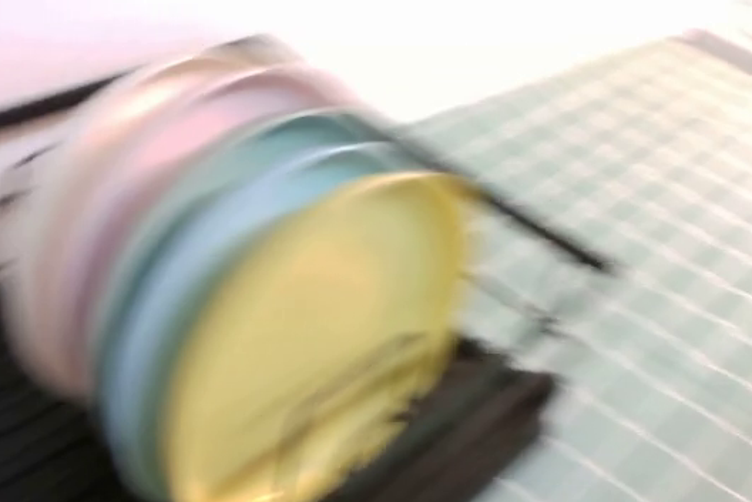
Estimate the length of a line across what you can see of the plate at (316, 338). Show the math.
Real size ≈ 17.4 cm
Edge pixels: (164, 456), (463, 237)
Apparent size = √((463 - 164)² + (456 - 237)²) = 371 px
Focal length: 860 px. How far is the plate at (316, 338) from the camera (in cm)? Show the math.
Distance from the camera = focal length · real size / apparent size = 860 · 17.4 / 371 = 40.3 cm
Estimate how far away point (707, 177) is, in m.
0.84
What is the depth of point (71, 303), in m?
0.37
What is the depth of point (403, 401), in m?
0.46
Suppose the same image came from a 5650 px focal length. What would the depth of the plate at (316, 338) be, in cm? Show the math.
Distance from the camera = focal length · real size / apparent size = 5650 · 17.4 / 371 = 265.0 cm
